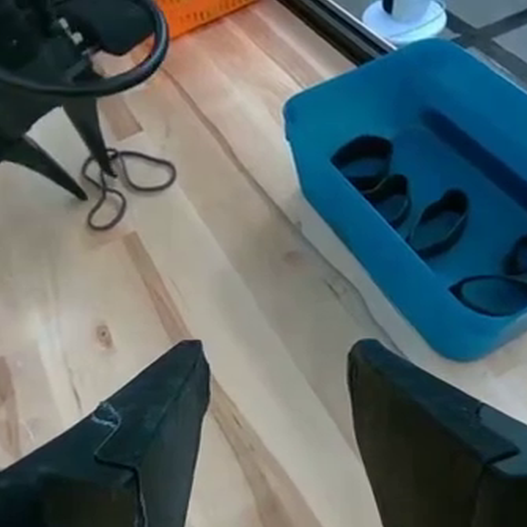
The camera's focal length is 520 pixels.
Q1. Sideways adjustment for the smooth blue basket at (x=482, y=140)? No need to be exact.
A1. Approximately 0.15 m to the right.

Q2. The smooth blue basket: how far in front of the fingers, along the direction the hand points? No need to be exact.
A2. Around 0.25 m to go.

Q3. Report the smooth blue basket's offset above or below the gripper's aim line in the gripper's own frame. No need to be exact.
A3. Nudge it 0.02 m up.

